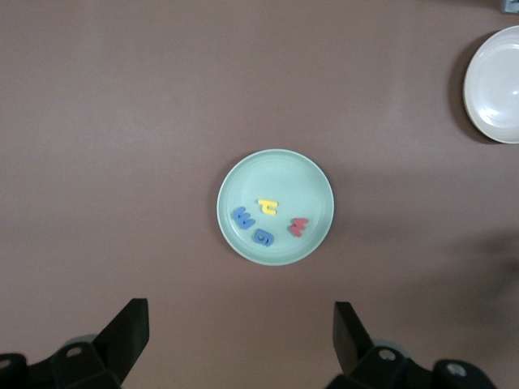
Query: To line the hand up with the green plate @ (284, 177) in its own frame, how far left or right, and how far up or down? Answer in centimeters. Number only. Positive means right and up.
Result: [4.8, 6.3]
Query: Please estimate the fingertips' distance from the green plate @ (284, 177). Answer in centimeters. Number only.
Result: 39.8
